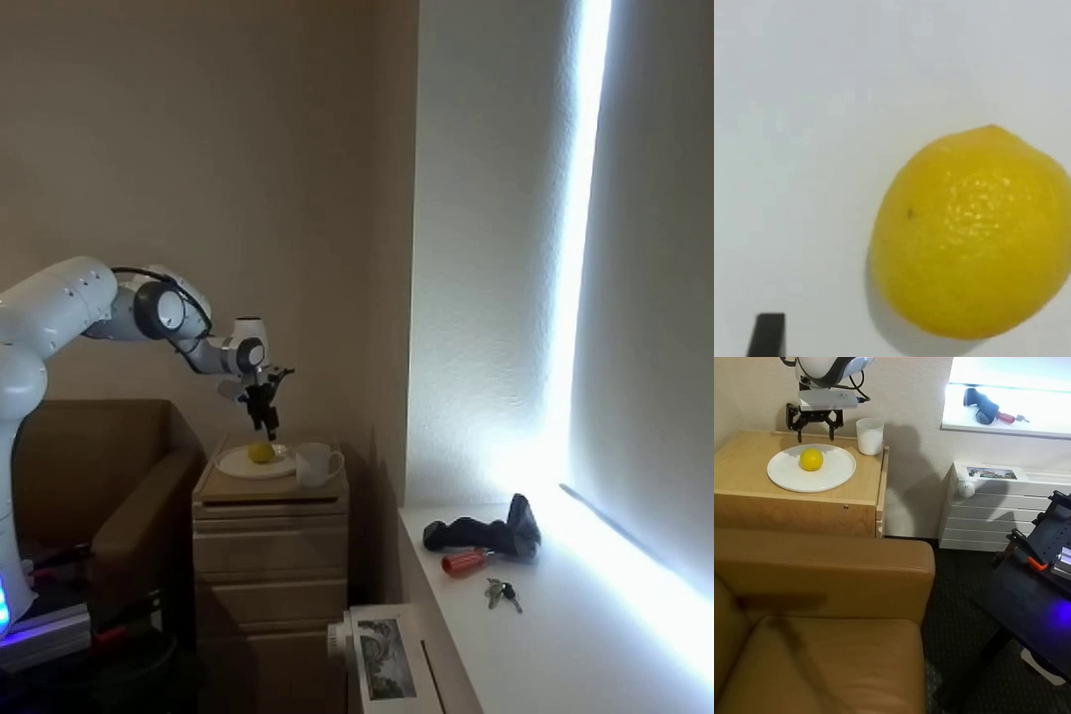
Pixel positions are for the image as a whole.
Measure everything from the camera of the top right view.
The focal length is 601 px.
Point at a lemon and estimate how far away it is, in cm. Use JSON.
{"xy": [977, 232], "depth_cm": 18.2}
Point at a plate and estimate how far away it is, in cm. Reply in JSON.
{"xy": [759, 166], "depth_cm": 21.7}
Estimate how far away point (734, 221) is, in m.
0.227
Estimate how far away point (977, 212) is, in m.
0.181
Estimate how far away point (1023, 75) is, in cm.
20.8
